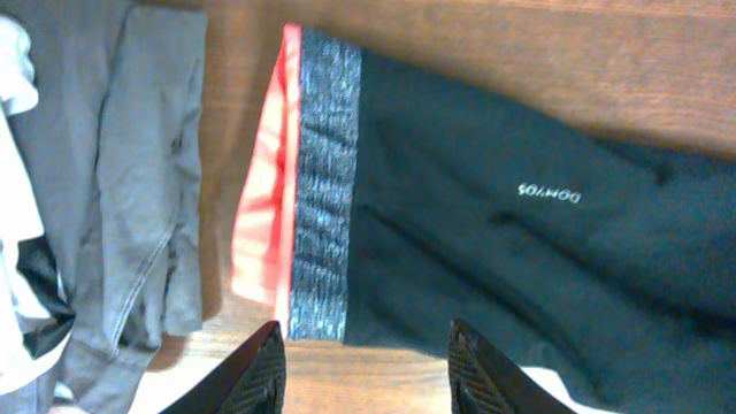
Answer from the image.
Query: Compute the distance along the gripper's forward axis from the finger tips to the plain grey garment @ (106, 137). Use inches.
Result: Estimated 5.9 inches.
Query: How far are the gripper fingertips from the black fabric @ (541, 231), in inches?
Result: Distance is 8.1 inches.
Query: I need to center on the white garment @ (24, 314). Shift left or right?
Result: That's left.
Query: The plain grey garment @ (106, 137) - right of the hand or not? Yes or no?
Result: No.
Query: How far ahead along the tool axis is the white garment @ (24, 314) from the TCP, in inches?
Result: Around 3.4 inches to go.
